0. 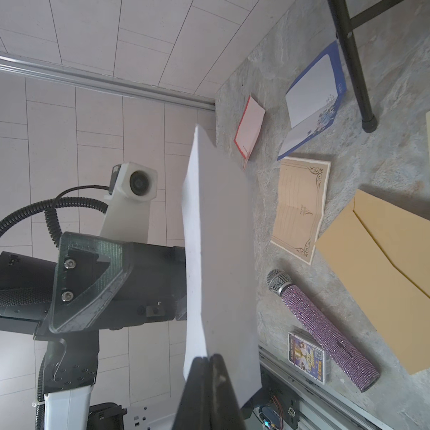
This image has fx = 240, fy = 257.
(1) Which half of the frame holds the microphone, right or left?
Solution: right
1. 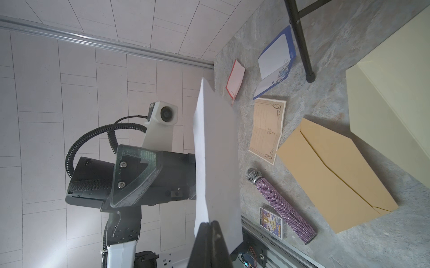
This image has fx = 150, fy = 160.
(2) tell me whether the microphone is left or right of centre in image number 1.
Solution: right
